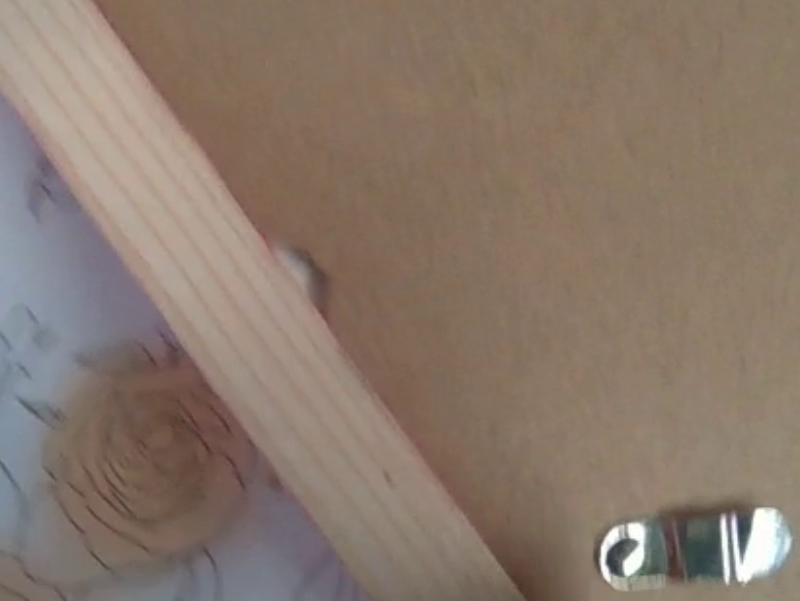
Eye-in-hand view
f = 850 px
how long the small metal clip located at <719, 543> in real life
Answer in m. 0.029
